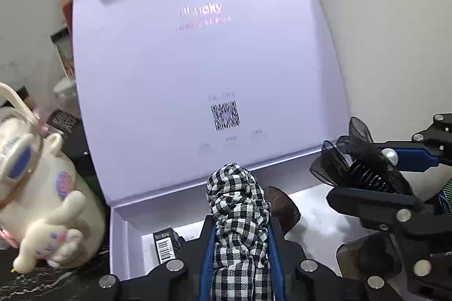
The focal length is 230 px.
the barcode at pixel column 225, row 112 span across - 18mm
depth reading for the barcode at pixel column 225, row 112 - 165mm
